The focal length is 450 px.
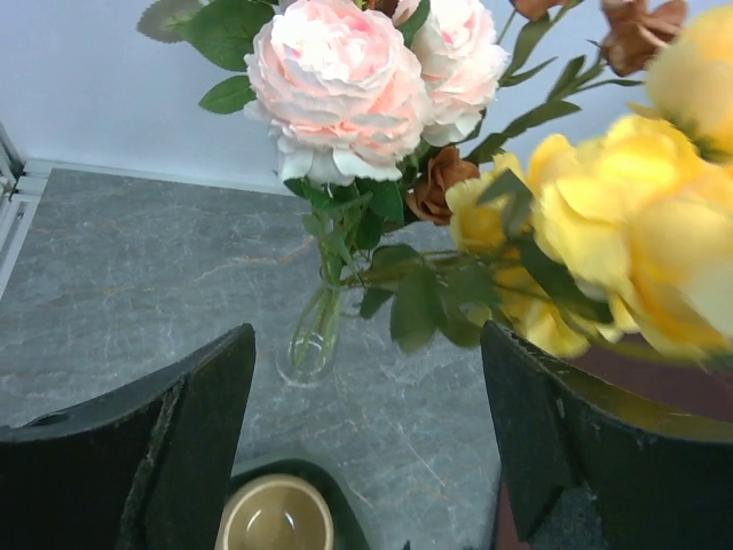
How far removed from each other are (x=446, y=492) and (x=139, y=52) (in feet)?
1.950

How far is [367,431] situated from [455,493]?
0.398 feet

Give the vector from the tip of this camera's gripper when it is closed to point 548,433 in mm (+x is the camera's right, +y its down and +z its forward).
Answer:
(38, 14, -56)

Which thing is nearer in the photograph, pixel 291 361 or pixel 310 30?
pixel 310 30

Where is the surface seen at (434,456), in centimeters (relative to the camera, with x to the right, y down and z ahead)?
(7.2, 20.9, 52.2)

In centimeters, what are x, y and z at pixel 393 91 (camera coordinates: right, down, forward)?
(0.7, -6.8, 16.4)

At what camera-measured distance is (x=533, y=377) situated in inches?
3.99

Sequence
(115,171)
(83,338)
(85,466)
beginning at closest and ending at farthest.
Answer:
(85,466), (83,338), (115,171)

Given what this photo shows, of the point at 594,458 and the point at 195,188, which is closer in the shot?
the point at 594,458

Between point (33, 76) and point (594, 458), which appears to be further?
point (33, 76)

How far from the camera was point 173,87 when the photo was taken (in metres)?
0.524

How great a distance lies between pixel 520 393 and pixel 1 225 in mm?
642

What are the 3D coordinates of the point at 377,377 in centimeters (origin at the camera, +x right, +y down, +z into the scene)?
(0.5, 12.4, 55.3)

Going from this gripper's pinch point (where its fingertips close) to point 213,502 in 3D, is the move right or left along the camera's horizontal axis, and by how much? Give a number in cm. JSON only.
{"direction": "left", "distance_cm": 3.8}

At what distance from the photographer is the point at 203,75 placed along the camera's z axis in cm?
51.5

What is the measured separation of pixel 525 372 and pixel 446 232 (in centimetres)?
61.0

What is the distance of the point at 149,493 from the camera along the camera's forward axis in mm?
79

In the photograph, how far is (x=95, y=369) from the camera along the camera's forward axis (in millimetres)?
473

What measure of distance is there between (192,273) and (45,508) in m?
0.533

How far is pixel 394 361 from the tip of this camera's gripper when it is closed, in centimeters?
43.1

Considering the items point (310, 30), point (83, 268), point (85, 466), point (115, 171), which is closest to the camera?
point (85, 466)

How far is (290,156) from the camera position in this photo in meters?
0.179

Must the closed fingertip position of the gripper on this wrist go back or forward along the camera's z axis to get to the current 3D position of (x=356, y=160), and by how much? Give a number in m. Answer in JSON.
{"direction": "forward", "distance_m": 0.025}

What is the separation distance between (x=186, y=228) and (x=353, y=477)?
374mm

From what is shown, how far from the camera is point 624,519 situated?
0.216 feet

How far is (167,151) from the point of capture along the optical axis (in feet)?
1.982

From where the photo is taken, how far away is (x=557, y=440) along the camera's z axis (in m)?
0.088
